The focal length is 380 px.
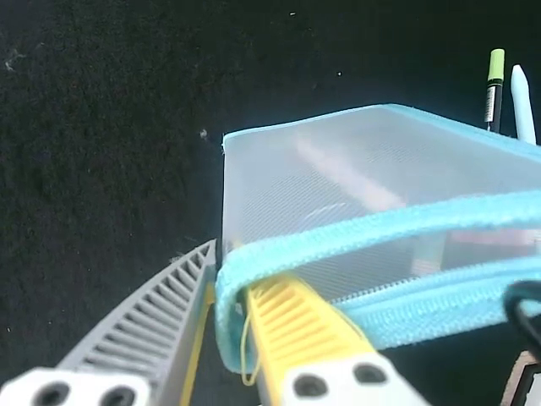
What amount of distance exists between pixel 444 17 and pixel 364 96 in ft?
0.209

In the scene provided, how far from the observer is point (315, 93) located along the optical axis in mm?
227

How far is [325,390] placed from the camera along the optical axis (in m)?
0.070

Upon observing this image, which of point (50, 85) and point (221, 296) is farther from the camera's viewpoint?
point (50, 85)

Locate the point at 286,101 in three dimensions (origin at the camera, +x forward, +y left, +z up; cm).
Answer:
(22.7, -1.5, 5.7)

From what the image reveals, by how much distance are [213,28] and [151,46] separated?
0.117ft

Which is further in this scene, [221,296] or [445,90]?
[445,90]

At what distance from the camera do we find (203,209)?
24.1 centimetres

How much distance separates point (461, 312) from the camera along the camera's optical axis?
10.3 cm

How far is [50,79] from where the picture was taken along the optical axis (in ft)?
0.699

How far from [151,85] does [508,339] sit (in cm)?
29.8

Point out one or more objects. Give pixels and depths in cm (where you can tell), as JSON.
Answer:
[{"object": "light blue pen", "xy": [519, 93]}, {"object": "translucent mesh pouch", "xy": [354, 194]}, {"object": "green pen", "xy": [494, 80], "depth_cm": 23.8}]

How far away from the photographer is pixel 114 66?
214mm

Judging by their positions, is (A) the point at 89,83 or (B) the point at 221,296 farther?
(A) the point at 89,83

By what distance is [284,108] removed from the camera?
0.228 metres

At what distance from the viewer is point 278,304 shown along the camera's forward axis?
9.7 centimetres

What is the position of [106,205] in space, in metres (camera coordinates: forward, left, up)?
(0.235, 0.094, -0.005)

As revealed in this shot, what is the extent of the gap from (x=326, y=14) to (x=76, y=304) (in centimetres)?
23.8
